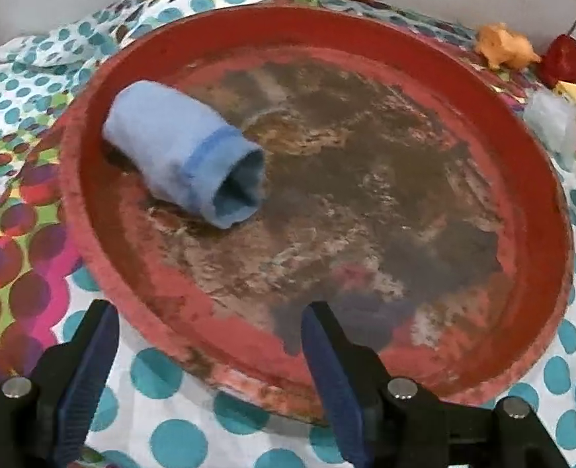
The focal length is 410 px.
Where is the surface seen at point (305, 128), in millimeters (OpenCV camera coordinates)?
(14, -72, 275)

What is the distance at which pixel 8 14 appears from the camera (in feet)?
1.666

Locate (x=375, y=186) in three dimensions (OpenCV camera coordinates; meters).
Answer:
(0.057, -0.030, 0.255)

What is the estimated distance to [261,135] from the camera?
264mm

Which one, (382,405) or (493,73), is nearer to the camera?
(382,405)

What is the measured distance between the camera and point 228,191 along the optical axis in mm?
215

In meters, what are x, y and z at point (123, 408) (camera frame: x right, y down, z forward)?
(-0.068, 0.079, 0.156)

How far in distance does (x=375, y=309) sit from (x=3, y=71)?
0.616 m

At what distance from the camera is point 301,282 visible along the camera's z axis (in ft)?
0.681

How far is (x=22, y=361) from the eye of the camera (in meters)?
0.156

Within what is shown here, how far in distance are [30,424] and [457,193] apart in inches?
10.68

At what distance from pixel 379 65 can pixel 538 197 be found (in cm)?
18.0

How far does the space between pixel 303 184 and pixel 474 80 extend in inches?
7.24

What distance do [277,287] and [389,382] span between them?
123mm

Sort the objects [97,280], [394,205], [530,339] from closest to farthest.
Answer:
[97,280]
[530,339]
[394,205]

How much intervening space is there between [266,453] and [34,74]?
0.585 metres

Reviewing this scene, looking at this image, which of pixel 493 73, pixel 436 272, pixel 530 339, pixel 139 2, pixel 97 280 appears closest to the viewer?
pixel 97 280

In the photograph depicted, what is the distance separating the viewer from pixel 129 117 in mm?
198

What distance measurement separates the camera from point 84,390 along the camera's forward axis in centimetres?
7.9

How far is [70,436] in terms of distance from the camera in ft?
0.221

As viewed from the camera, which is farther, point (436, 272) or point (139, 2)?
point (139, 2)

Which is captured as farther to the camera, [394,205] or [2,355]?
[394,205]

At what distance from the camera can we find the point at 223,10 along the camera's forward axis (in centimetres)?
29.0
